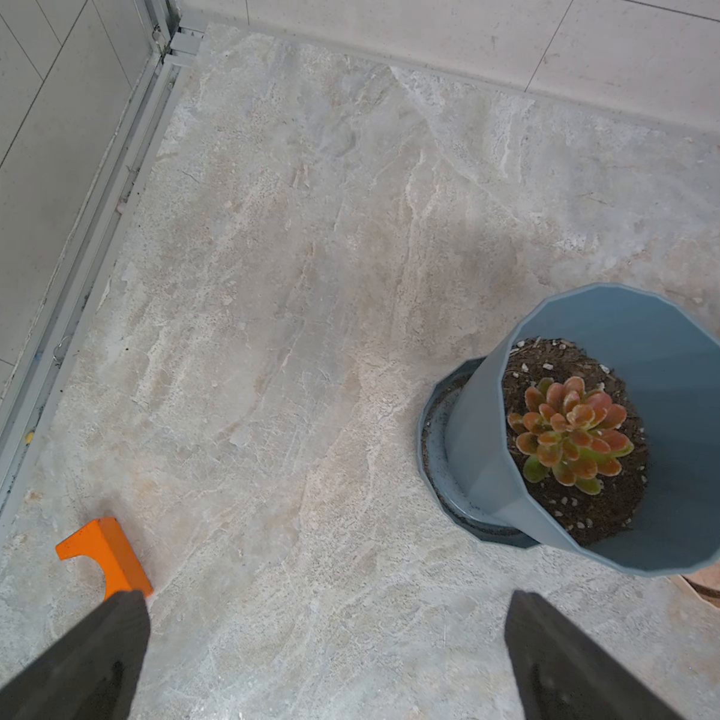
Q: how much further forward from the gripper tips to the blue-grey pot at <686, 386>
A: About 145mm, forward only.
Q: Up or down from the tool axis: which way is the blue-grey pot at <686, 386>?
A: Shift down.
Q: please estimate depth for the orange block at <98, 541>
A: Around 261mm.
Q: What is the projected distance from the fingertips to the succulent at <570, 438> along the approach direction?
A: About 127mm.
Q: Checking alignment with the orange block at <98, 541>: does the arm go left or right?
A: I'd say left.
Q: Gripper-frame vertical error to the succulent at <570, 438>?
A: Shift 44mm down.
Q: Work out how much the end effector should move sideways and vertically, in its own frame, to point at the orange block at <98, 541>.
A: It's 149mm left and 118mm down.
